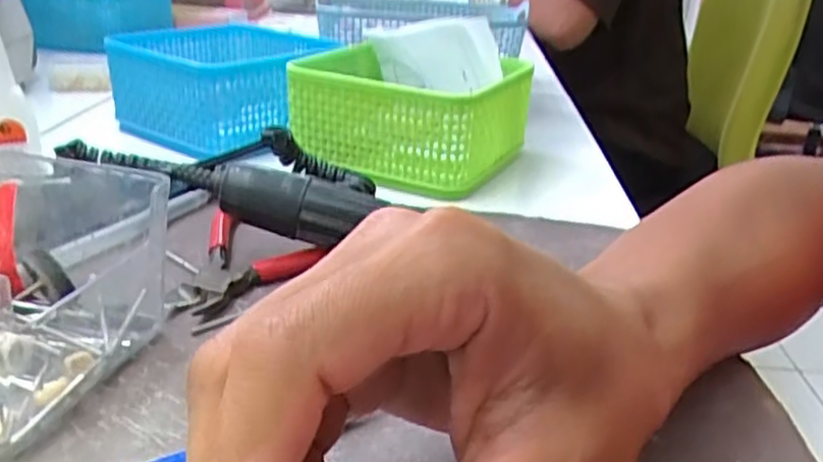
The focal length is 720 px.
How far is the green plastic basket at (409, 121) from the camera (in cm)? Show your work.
Endpoints: (287, 108), (525, 133)
Actual size ≈ 15.9 cm
Size in the image = √((525 − 287)² + (133 − 108)²) = 239 px
Depth = focal length × actual size ÷ size in the image = 720 × 15.9 ÷ 239 = 47.9 cm
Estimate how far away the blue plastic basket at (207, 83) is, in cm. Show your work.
Endpoints: (108, 65), (339, 45)
Actual size ≈ 16.8 cm
Size in the image = √((339 − 108)² + (65 − 45)²) = 232 px
Depth = focal length × actual size ÷ size in the image = 720 × 16.8 ÷ 232 = 52.1 cm
